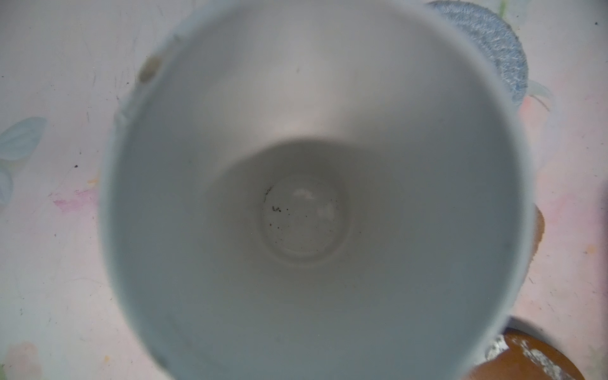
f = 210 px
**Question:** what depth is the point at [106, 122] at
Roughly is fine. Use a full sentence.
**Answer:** From where the picture was taken, the point at [106, 122] is about 0.19 metres away.

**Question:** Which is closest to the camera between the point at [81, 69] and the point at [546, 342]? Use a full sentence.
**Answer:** Between the point at [81, 69] and the point at [546, 342], the one that comes first in depth is the point at [546, 342].

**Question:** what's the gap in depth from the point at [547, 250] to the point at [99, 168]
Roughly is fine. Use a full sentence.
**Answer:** Compared with the point at [547, 250], the point at [99, 168] is farther from the lens by 0.03 metres.

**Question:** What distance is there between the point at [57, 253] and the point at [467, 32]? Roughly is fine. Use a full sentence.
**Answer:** The point at [57, 253] and the point at [467, 32] sit about 0.40 metres from each other.

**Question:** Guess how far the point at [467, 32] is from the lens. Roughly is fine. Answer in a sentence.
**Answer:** The distance between the camera and the point at [467, 32] comes out to 0.18 metres.

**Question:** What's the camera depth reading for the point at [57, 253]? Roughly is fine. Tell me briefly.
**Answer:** The depth of the point at [57, 253] is 0.19 metres.

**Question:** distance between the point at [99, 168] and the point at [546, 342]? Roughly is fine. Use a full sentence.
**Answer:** Measured in 3D, the distance from the point at [99, 168] to the point at [546, 342] is 0.39 metres.

